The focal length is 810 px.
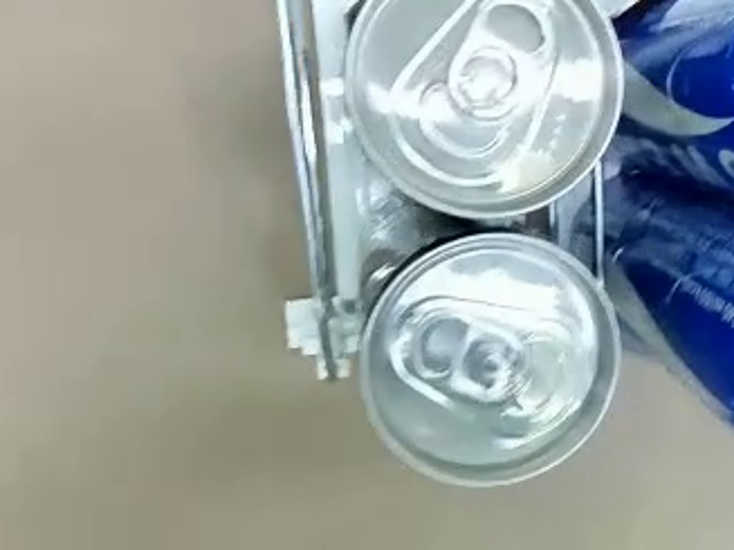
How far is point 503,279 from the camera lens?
0.158m

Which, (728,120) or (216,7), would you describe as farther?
(216,7)

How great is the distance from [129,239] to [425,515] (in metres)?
0.152

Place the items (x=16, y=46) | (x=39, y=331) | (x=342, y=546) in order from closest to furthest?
1. (x=16, y=46)
2. (x=39, y=331)
3. (x=342, y=546)

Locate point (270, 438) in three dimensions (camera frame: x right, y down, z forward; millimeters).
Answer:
(-36, 60, 296)

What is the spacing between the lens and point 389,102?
5.88 inches

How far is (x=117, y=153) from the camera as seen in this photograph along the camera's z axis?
27.4cm

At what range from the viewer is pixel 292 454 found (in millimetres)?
297

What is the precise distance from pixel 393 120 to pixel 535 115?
2.6 cm

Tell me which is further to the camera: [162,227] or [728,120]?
[162,227]

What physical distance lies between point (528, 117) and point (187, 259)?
163mm

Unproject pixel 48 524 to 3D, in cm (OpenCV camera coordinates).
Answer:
(-12.9, 9.9, 30.1)

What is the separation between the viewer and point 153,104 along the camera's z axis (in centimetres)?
27.0

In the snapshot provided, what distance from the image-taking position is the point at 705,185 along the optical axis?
187mm

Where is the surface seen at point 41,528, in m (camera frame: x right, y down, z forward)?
(-0.132, 0.101, 0.301)

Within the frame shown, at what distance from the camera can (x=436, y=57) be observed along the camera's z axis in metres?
0.148

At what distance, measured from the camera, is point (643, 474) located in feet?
0.993

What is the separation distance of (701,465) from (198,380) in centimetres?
20.0

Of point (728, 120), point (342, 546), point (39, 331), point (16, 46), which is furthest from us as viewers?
point (342, 546)

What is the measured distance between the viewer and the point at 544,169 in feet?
0.496

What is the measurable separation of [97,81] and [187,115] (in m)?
0.034

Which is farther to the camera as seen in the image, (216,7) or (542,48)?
(216,7)

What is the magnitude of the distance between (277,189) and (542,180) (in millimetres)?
142
